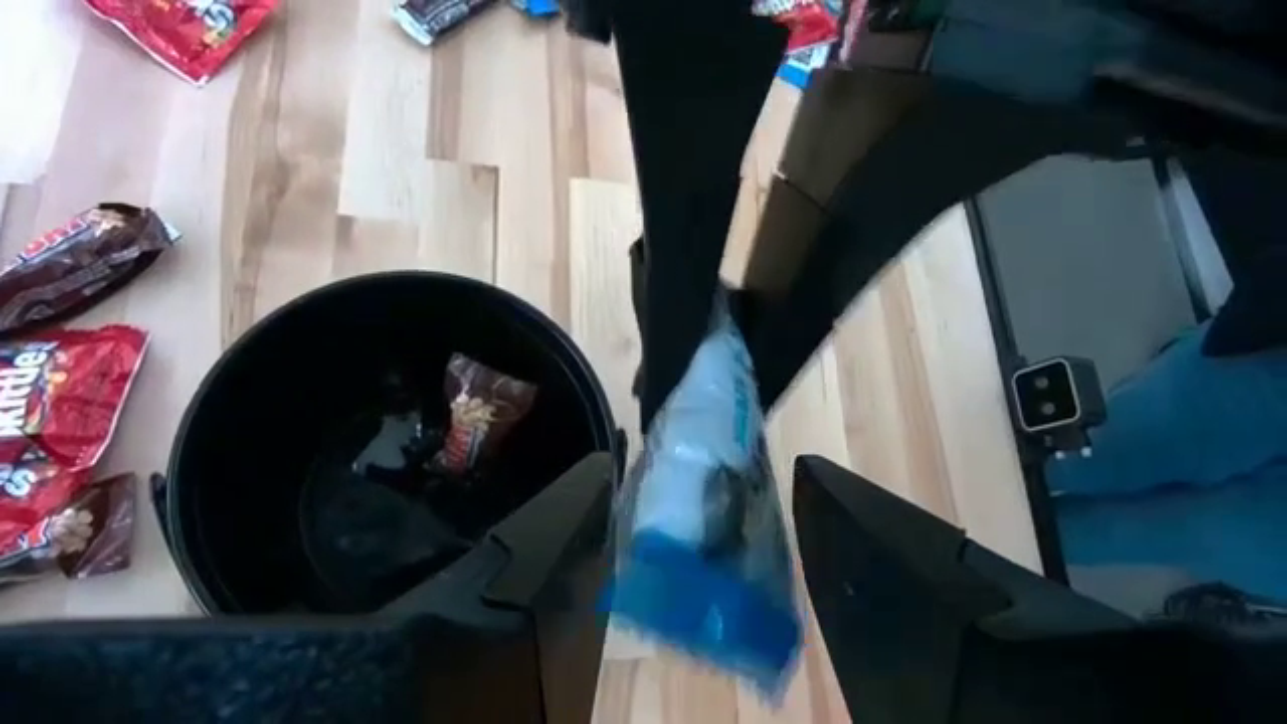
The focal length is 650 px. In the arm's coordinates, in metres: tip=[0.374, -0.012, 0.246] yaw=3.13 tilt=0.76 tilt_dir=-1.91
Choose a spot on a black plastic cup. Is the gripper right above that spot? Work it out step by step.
Black plastic cup: at (377, 328)
Going straight down, the gripper lands at: (709, 481)
Offset right in the picture ≈ -0.078 m
Offset up in the picture ≈ 0.089 m
Picture right, in the arm's axes = (cos(yaw), sin(yaw)) = (cos(3.13), sin(3.13)) = (-1.000, 0.012)
Picture up, in the arm's axes = (-sin(yaw), cos(yaw)) = (-0.012, -1.000)
Move = offset right × picture right + offset up × picture up = -0.078 × (-1.000, 0.012) + 0.089 × (-0.012, -1.000) = (0.077, -0.090) m
New position = tip + move = (0.374, -0.012) + (0.077, -0.090) = (0.451, -0.102) m
Length of the move = √(0.077² + (-0.090)²) = 0.118 m
Lined up (within 0.02 m)? 0.118 ≥ 0.02, so no
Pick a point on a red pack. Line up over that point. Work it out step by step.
Red pack: at (190, 31)
Going straight down, the gripper lands at: (709, 481)
Offset right in the picture ≈ -0.207 m
Offset up in the picture ≈ 0.279 m
Picture right, in the arm's axes = (cos(yaw), sin(yaw)) = (cos(3.13), sin(3.13)) = (-1.000, 0.012)
Picture up, in the arm's axes = (-sin(yaw), cos(yaw)) = (-0.012, -1.000)
Move = offset right × picture right + offset up × picture up = -0.207 × (-1.000, 0.012) + 0.279 × (-0.012, -1.000) = (0.204, -0.281) m
New position = tip + move = (0.374, -0.012) + (0.204, -0.281) = (0.578, -0.293) m
Length of the move = √(0.204² + (-0.281)²) = 0.347 m
Lined up before the move (within 0.02 m)? 0.347 ≥ 0.02, so no
